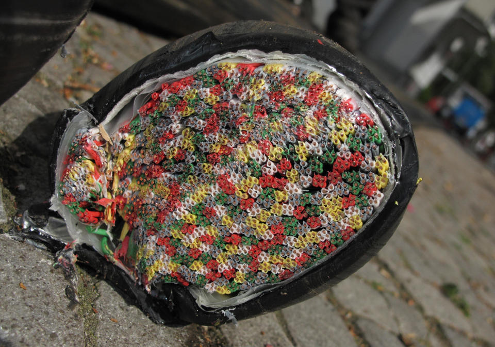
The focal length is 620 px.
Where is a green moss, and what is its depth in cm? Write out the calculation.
Pixel: (456, 297)
Endpoints: (444, 283), (469, 314)
Size in pixels = sqrt((469 - 444)^2 + (314 - 283)^2) = 40 px
Real size ≈ 4.3 cm
Depth = focal length * real size / size in pixels = 620 * 4.3 / 40 = 66.7 cm
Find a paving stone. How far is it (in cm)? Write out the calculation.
Pixel: (434, 301)
Endpoints: (397, 274), (468, 330)
Size in pixels = sqrt((468 - 397)^2 + (330 - 274)^2) = 90 px
Real size ≈ 9.4 cm
Depth = focal length * real size / size in pixels = 620 * 9.4 / 90 = 64.8 cm
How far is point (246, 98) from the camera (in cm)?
39.3
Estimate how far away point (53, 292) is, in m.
0.40
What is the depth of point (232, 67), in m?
0.39
